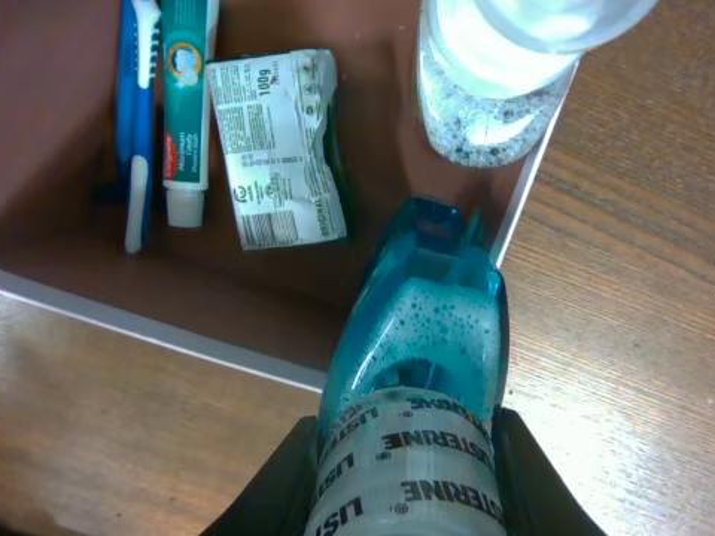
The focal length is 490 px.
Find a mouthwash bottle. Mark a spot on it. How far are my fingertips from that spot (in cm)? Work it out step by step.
Where the fingertips would meet: at (382, 444), depth ≈ 9.5 cm
Mouthwash bottle: at (411, 395), depth ≈ 8.8 cm
Forward = object depth − fingertip depth = 8.8 − 9.5 = -0.7 cm
Right of the fingertips ≈ 0.5 cm
Down from the fingertips ≈ -1.1 cm
Straight-line distance = √(forward² + right² + down²) = √((-0.7)² + 0.5² + (-1.1)²) = 1.4 cm
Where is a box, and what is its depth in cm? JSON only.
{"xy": [246, 310], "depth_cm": 22.9}
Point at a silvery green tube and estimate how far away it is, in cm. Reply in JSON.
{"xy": [186, 36], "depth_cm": 22.0}
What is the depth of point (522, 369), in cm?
27.6
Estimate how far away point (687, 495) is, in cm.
29.5
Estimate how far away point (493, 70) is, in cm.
12.1
